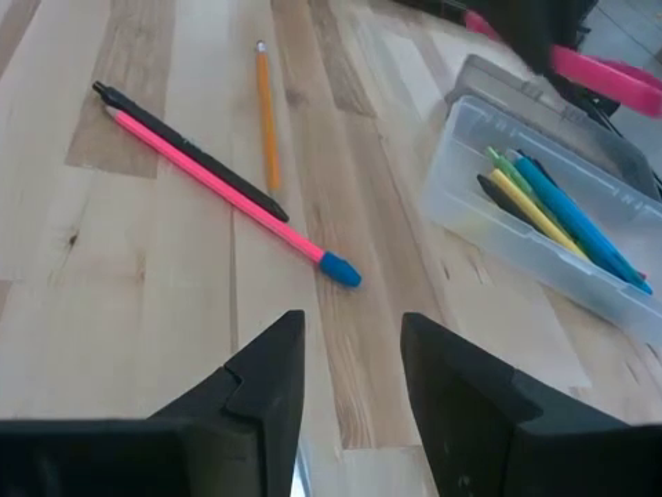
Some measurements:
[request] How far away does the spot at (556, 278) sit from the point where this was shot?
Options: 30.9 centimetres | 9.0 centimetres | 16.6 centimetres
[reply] 30.9 centimetres
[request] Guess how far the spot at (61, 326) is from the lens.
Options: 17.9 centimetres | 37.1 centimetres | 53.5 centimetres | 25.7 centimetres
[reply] 17.9 centimetres
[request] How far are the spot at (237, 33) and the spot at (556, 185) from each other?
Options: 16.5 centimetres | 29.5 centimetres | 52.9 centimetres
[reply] 29.5 centimetres
